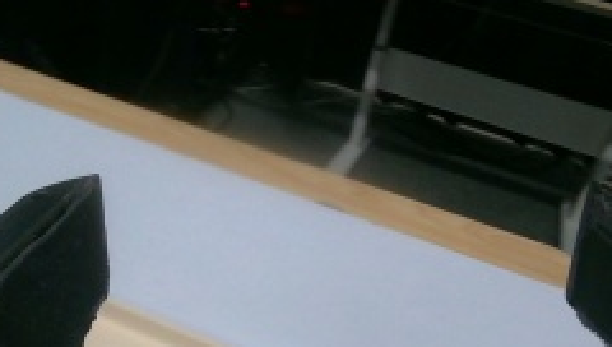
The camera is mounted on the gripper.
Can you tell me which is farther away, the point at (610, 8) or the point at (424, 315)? The point at (610, 8) is more distant.
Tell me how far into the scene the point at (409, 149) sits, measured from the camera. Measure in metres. Roughly 2.04 m.
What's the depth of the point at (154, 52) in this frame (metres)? Maybe 1.64 m.
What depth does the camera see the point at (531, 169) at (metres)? It's 2.09 m away.
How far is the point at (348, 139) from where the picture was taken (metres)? The depth is 2.04 m.
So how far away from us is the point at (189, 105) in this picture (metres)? Maybe 1.84 m.
